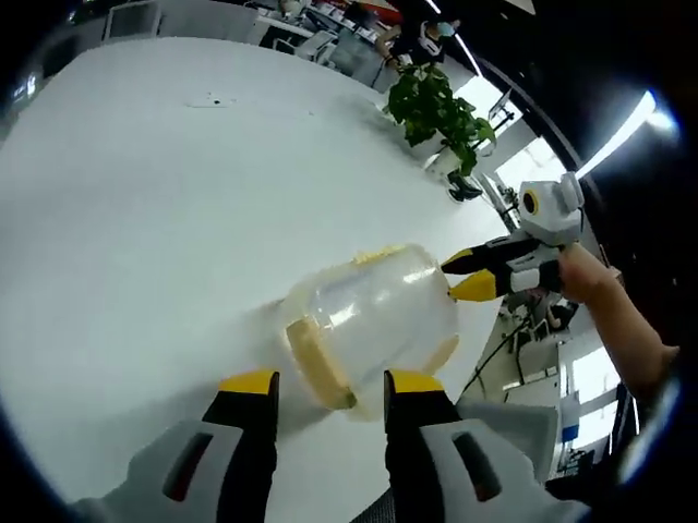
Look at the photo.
what depth is the spot at pixel (249, 295) at
No need to be exact.
0.19 m

what depth is the white table located at (164, 195) at
No need to be exact.
0.17 m

what depth is the yellow latch located at (316, 365) at
No need to be exact.
0.13 m

what depth is the spot at pixel (433, 165) at
No need to be exact.
0.64 m

what depth is the spot at pixel (505, 405) at
No need to be exact.
0.23 m

what depth is the spot at pixel (335, 380) at
No need to be exact.
0.12 m

